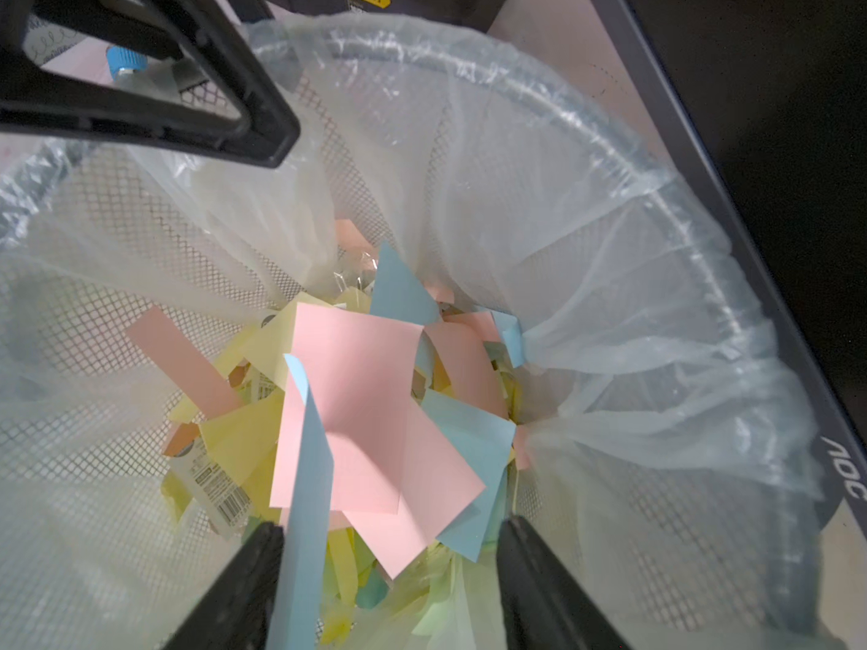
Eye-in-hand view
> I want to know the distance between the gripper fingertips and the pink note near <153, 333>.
5.7 inches.
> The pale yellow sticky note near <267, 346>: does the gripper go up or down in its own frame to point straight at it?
Down.
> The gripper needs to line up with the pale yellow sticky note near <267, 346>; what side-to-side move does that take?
Left 2.7 inches.
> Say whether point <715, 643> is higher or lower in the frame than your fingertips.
Lower.
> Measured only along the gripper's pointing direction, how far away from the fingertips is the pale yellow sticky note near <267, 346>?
5.4 inches.
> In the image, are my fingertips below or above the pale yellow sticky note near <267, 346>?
Below.
